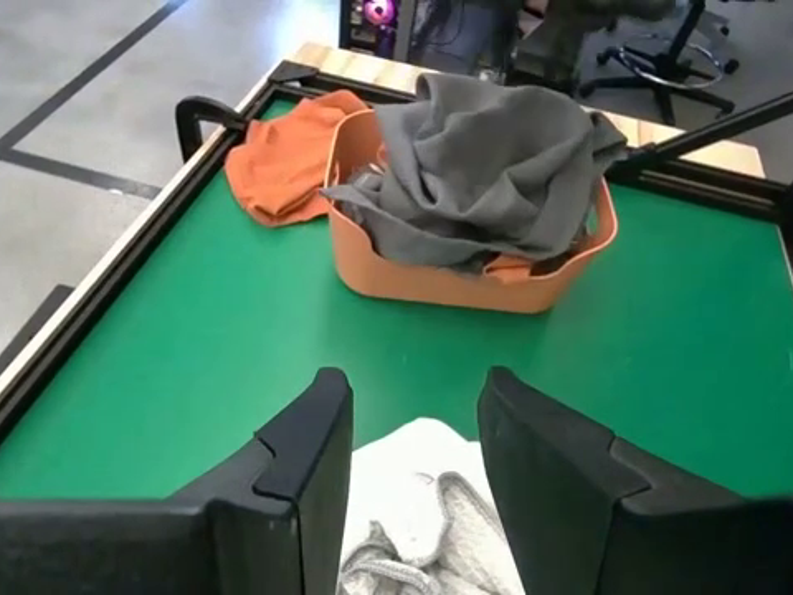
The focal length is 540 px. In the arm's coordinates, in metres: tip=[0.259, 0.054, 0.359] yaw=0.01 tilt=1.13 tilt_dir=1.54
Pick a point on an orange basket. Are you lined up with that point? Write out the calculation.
Orange basket: at (466, 283)
Going straight down, the gripper lands: below the image
Error right in the image ≈ 0.111 m
Error up in the image ≈ 0.325 m
Image right, in the arm's axes = (cos(yaw), sin(yaw)) = (cos(0.01), sin(0.01)) = (1.000, 0.010)
Image up, in the arm's axes = (-sin(yaw), cos(yaw)) = (-0.010, 1.000)
Move = error right × image right + error up × image up = 0.111 × (1.000, 0.010) + 0.325 × (-0.010, 1.000) = (0.108, 0.326) m
Goal = tip + move = (0.259, 0.054) + (0.108, 0.326) = (0.367, 0.380) m
Length of the move = √(0.108² + 0.326²) = 0.343 m
Lined up (within 0.02 m)? 0.343 ≥ 0.02, so no
